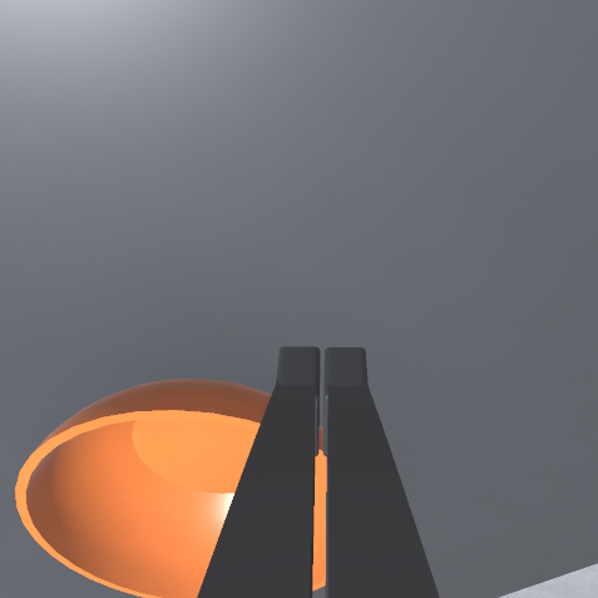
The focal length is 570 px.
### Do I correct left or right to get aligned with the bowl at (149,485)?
Left

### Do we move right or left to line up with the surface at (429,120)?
Right

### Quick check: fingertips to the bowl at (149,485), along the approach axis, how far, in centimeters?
3.3cm

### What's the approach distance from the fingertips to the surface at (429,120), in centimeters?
4.1cm

